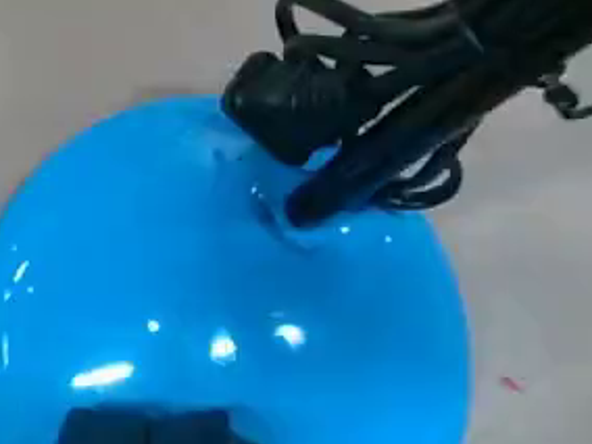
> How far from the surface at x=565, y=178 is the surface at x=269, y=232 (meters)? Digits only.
0.12
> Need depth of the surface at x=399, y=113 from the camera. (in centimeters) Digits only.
16
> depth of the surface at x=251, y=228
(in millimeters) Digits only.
221
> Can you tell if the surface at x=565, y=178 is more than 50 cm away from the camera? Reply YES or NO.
NO.
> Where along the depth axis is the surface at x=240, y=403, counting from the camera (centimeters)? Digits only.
22
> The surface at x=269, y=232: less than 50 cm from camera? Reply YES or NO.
YES.
